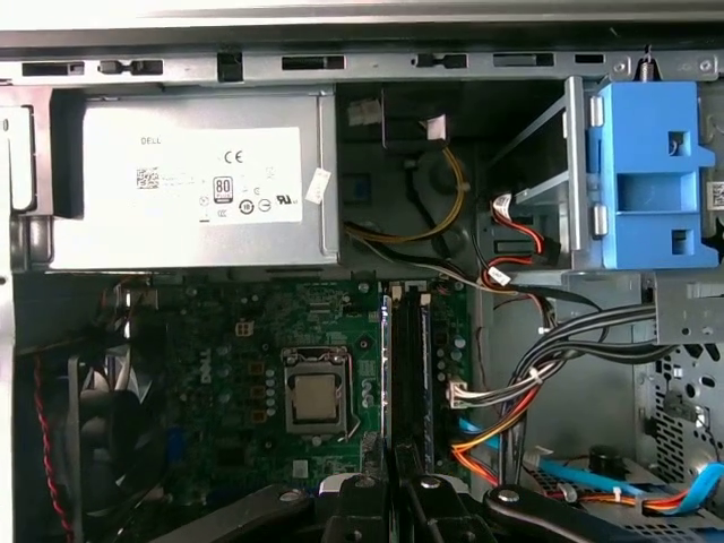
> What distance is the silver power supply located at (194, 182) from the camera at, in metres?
0.201m
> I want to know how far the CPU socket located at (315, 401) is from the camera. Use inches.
13.3in
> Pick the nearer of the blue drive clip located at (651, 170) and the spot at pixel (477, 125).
The blue drive clip located at (651, 170)
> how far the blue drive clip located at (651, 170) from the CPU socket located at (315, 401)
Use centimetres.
25.7cm
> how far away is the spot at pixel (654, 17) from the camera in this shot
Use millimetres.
189mm
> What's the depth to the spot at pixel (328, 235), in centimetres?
20.2cm
